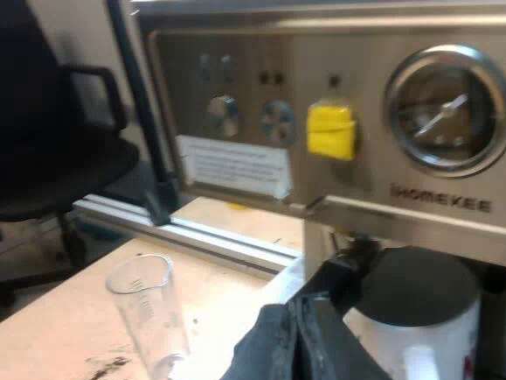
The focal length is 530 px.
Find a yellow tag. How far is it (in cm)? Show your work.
Location: (330, 124)
Opposite edges: (330, 156), (331, 105)
Size in pixels = √((331 − 330)² + (156 − 105)²) = 51 px
Actual size ≈ 2.0 cm
Distance = focal length × actual size ÷ size in pixels = 530 × 2.0 ÷ 51 = 20.8 cm
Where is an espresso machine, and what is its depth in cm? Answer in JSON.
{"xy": [387, 123], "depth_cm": 20.4}
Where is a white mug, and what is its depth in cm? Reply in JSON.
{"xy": [414, 319], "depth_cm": 29.4}
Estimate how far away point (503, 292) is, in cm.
32.1
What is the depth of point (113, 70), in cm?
181.0
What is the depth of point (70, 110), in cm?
173.3
